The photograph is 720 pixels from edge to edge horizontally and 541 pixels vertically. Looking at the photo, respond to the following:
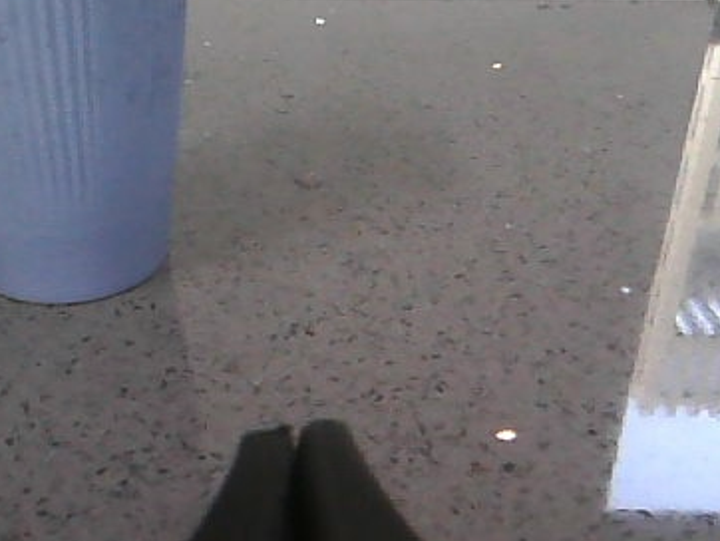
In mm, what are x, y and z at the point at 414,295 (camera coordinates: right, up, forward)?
(16, -7, 281)

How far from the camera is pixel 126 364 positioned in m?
0.24

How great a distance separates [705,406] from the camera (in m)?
0.24

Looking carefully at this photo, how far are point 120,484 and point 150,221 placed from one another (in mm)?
85

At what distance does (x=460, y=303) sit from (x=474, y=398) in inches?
1.70

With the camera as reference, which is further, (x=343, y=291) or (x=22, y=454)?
(x=343, y=291)

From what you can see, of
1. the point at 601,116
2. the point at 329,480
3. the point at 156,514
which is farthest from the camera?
the point at 601,116

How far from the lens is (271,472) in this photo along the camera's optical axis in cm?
10.0

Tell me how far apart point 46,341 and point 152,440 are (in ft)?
0.17

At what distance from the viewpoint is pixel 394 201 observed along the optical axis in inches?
13.09

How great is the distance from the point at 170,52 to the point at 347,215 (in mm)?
96

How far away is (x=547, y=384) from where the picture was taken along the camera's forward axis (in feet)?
0.81

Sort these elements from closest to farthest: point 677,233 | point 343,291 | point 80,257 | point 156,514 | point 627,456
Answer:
point 156,514, point 627,456, point 80,257, point 343,291, point 677,233

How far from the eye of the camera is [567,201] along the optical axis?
338 mm

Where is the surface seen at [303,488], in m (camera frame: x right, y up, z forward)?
(-0.006, -0.022, 0.097)

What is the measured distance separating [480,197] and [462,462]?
0.14m

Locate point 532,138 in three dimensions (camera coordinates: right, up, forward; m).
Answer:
(0.067, 0.052, 0.386)

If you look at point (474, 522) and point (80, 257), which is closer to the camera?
point (474, 522)

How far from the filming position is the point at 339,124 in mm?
392

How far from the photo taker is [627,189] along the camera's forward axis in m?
0.35

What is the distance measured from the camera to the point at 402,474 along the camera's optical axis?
0.22m

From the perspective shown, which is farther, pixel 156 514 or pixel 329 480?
pixel 156 514

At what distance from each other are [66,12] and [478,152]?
19.0 centimetres
